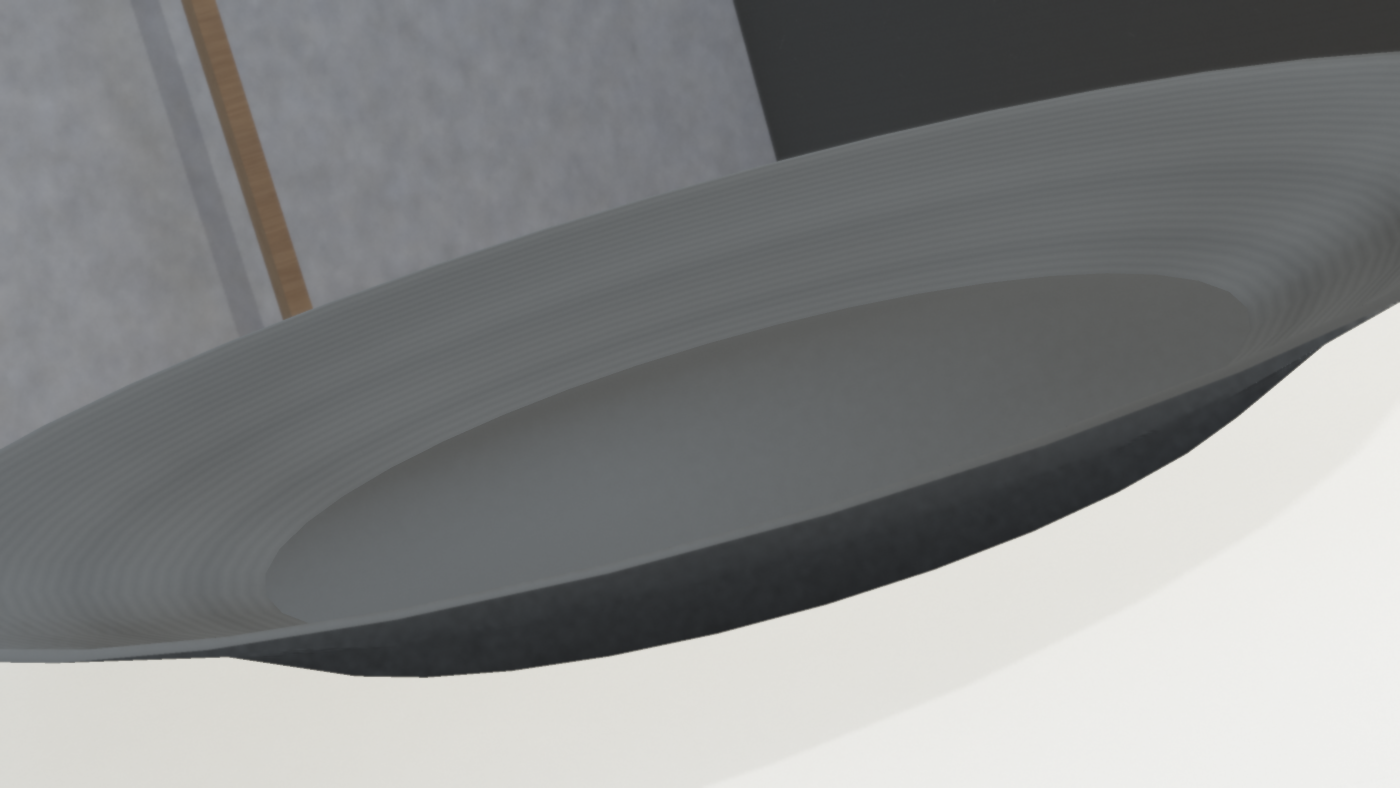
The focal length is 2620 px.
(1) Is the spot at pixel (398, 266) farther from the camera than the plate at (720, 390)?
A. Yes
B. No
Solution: A
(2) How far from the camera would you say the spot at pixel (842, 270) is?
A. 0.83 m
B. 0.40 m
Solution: B
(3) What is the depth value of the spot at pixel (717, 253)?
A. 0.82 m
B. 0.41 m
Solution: B
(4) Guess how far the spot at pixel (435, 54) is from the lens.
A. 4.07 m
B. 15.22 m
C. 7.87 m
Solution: A
